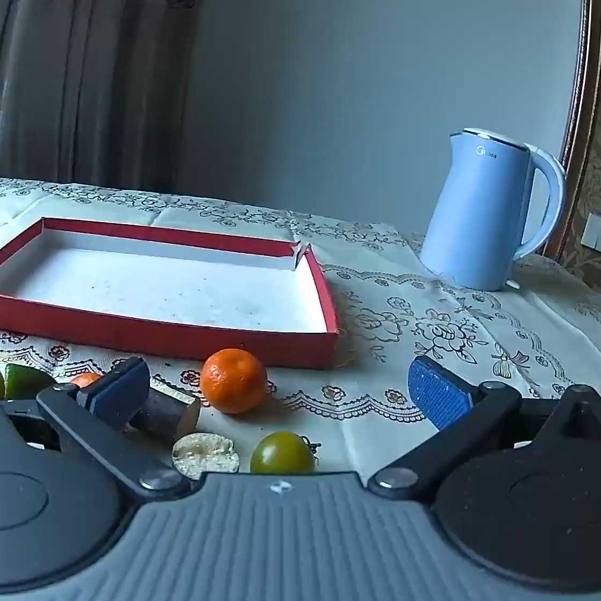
1. Depth of the mandarin at (234, 380) from the viewer? In meters, please. Tell me briefly.
That's 0.240 metres.
2. Looking at this photo, what's the depth of the round green fruit at (283, 453)? In meters, please. Tell me briefly.
Estimated at 0.194 metres.
3. is the mandarin at (234, 380) over 0.1 metres wide
Answer yes or no.
no
4. Of the two, the red box at (143, 331) and the light blue kettle at (487, 213), which one is farther back? Tell me briefly.
The light blue kettle, I'd say.
5. Say the depth of the cut half fruit at (205, 454). In meters, please. Tell me briefly.
I'd say 0.181 metres.
